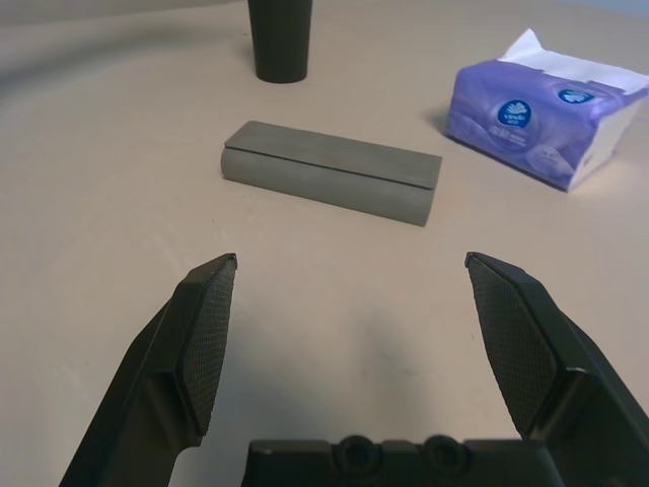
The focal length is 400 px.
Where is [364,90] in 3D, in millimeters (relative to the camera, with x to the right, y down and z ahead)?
(55, -178, 465)

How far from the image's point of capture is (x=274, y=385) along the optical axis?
19.0cm

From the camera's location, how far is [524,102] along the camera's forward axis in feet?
1.012

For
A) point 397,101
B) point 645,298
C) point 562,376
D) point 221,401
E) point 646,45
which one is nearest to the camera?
point 562,376

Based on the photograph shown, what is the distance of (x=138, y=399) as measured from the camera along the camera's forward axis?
2.85 inches

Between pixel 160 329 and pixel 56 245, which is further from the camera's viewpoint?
pixel 56 245

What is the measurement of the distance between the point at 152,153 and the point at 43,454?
0.801 ft

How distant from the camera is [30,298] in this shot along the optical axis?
22.2 centimetres

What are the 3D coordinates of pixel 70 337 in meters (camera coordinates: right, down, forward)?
(-0.128, 0.049, 0.205)

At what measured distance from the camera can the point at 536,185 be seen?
322 millimetres

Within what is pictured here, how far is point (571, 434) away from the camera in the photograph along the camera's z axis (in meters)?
0.080

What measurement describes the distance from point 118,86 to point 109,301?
330mm

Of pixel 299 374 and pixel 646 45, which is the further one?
pixel 646 45

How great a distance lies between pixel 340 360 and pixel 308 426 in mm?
36

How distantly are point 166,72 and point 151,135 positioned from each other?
0.173 meters

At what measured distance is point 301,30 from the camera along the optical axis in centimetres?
44.3

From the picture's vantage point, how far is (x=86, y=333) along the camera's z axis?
20.7 cm

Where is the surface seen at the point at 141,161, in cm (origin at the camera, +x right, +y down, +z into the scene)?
(-14.7, -6.8, 33.2)

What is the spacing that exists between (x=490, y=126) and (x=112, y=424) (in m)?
0.351

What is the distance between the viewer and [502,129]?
33.0cm

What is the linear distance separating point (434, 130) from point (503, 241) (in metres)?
0.164

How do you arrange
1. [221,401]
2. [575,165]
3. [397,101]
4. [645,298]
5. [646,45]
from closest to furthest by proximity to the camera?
1. [221,401]
2. [645,298]
3. [575,165]
4. [397,101]
5. [646,45]

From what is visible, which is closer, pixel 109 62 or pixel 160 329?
pixel 160 329
